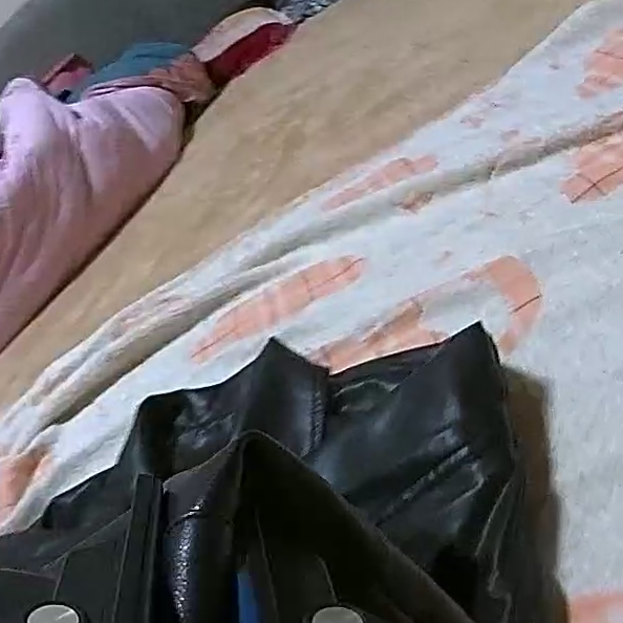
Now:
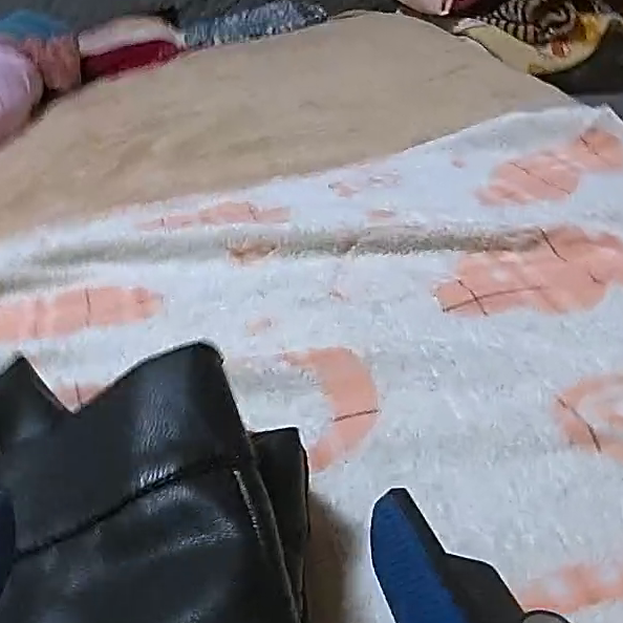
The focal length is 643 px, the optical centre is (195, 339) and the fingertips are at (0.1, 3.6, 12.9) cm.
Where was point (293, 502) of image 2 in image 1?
[493, 381]
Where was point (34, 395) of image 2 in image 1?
[294, 365]
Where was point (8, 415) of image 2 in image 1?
[281, 386]
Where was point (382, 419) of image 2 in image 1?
[545, 300]
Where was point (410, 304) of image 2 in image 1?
[547, 205]
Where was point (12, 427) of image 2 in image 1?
[288, 393]
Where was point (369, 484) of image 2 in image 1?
[547, 348]
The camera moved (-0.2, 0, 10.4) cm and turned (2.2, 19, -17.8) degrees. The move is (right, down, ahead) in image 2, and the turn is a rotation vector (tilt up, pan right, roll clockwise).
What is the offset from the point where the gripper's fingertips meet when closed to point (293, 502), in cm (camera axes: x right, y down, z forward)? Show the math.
Same point in image 1: (493, 381)
Lens distortion: too large to triangulate
Depth ≈ 20.4 cm
Right of the camera ≈ 3.2 cm
Down from the camera ≈ 5.4 cm
From the fingertips = (right, down, depth) − fingertips = (3.2, 5.4, 20.4) − (0.1, 3.6, 12.9) = (3.1, 1.8, 7.5) cm
Between the fingers? no
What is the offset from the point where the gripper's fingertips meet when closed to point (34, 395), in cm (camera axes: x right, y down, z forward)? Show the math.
Same point in image 1: (294, 365)
Lens distortion: too large to triangulate
Depth ≈ 31.8 cm
Right of the camera ≈ -8.2 cm
Down from the camera ≈ 2.9 cm
From the fingertips = (right, down, depth) − fingertips = (-8.2, 2.9, 31.8) − (0.1, 3.6, 12.9) = (-8.3, -0.7, 18.9) cm
Between the fingers? no
